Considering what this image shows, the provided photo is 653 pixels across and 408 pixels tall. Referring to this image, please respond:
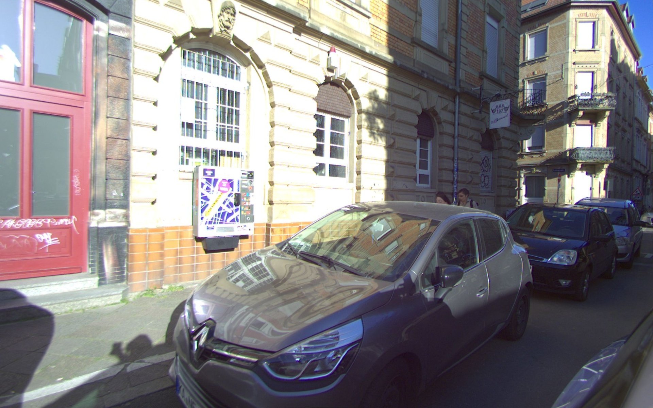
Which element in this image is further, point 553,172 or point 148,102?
point 553,172

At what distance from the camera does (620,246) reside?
778 centimetres

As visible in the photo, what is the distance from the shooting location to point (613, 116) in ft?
80.5

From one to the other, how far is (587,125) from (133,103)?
28140 millimetres

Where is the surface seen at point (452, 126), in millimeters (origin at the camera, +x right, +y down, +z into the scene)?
(3912, -2111, 10113)

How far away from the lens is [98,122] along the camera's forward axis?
4.51 meters

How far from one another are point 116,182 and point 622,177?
3472cm

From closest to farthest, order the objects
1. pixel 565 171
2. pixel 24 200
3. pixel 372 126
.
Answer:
pixel 24 200 < pixel 372 126 < pixel 565 171

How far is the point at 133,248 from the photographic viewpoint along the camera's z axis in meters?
4.49

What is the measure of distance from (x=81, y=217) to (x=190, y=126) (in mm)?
1999

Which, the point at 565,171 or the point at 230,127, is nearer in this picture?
the point at 230,127

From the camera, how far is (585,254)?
5.23 m

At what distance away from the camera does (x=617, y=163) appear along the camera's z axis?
2474cm

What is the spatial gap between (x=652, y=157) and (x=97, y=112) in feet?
176

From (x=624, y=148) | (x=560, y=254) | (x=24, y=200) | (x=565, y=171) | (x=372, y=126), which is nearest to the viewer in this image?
(x=24, y=200)

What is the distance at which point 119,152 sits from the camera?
460 centimetres

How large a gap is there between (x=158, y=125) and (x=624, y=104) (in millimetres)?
35529

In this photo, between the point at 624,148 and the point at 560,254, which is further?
the point at 624,148

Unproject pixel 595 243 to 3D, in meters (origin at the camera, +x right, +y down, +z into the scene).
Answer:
(4.52, 0.70, 5.59)

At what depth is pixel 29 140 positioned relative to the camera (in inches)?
166

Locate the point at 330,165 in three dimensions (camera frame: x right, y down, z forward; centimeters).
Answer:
(20, -75, 759)

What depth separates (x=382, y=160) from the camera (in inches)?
321

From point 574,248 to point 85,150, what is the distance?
7283 millimetres
